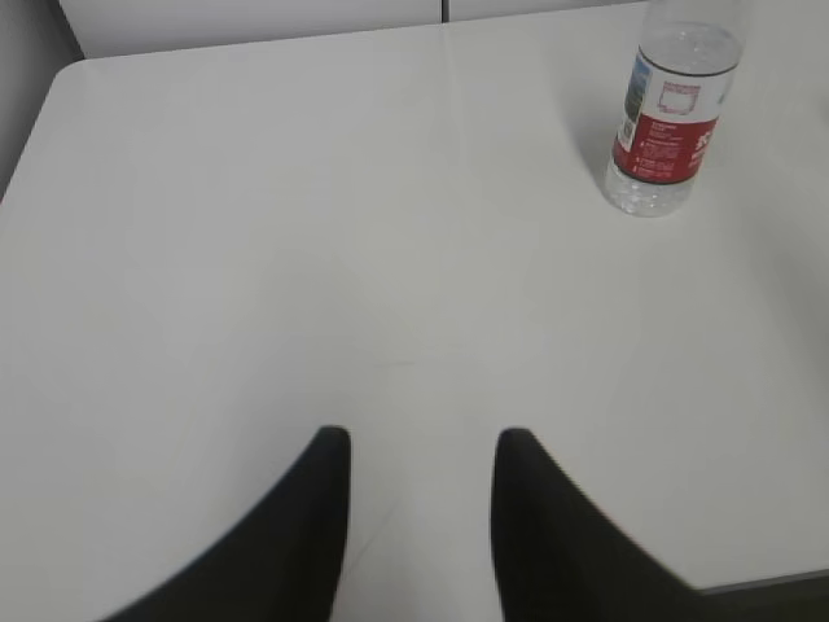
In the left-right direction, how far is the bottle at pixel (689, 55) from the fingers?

right: 6.3 inches

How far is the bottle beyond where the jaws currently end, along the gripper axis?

12.3 inches

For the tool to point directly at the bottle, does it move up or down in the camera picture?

up

